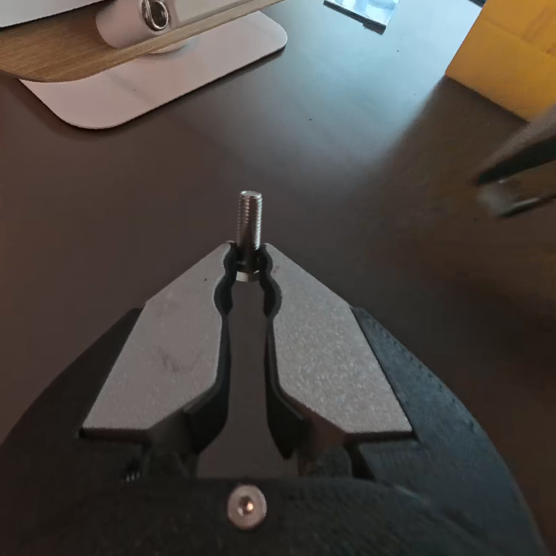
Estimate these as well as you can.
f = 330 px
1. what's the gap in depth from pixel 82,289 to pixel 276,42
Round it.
5 inches
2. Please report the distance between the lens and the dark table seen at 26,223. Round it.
7 inches
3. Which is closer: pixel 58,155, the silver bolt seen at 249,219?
the silver bolt seen at 249,219
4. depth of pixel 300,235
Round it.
8 inches
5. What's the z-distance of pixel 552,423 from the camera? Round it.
8 inches
